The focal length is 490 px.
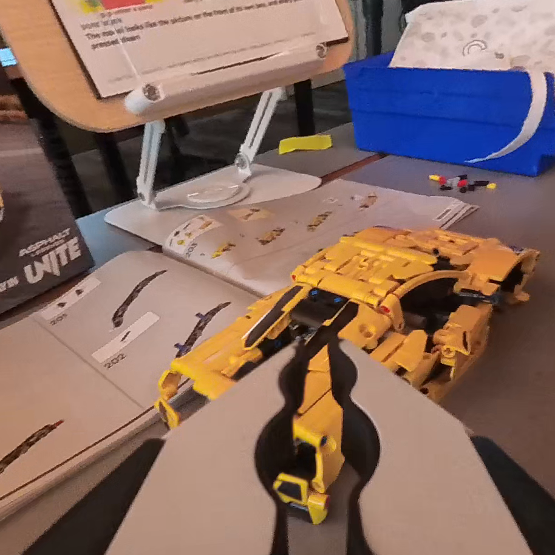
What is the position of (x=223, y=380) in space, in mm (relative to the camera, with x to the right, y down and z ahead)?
(-26, 54, 239)

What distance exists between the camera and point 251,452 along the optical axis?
8.7cm

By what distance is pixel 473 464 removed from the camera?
0.080 meters

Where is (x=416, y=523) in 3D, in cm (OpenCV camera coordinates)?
(2.2, 3.9, 6.8)

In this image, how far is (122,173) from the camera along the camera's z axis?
213.2cm

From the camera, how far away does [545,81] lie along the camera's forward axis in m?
0.507

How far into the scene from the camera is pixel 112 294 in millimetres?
420

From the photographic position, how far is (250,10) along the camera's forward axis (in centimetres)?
52.8

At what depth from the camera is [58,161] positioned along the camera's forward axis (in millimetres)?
1991

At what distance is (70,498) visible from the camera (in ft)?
0.817

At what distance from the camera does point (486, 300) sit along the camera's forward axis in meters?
0.283

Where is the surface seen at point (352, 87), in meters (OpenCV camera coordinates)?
(0.105, -0.230, 0.707)
